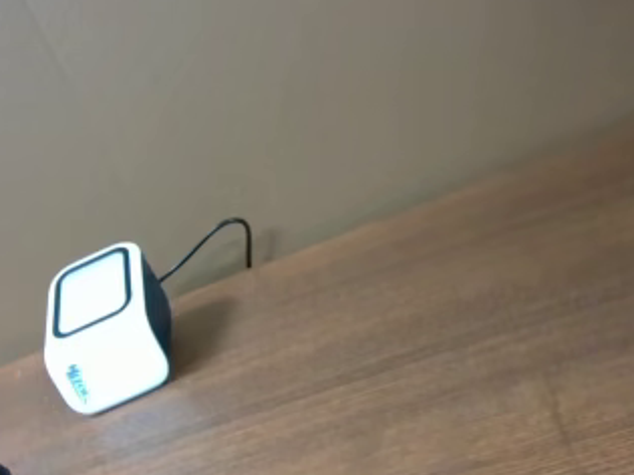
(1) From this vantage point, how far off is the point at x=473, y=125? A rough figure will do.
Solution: 61 centimeters.
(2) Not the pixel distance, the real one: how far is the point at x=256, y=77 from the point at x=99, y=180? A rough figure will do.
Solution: 18 centimeters.
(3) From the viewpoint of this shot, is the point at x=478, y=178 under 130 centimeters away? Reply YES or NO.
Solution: YES.
